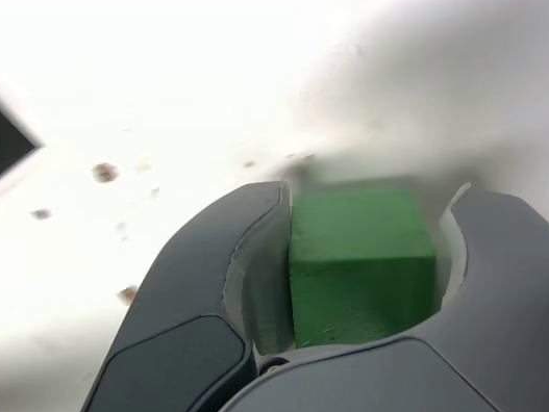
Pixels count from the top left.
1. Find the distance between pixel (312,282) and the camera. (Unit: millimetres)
114mm
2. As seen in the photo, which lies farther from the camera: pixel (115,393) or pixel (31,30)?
Pixel (31,30)
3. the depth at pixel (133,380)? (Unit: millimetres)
65mm
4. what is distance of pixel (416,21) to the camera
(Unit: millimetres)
141mm
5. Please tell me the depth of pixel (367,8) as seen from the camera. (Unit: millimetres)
140mm
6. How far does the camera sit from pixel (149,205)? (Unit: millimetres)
179mm
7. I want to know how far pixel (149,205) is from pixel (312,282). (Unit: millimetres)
95mm
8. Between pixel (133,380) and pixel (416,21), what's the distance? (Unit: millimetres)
139mm
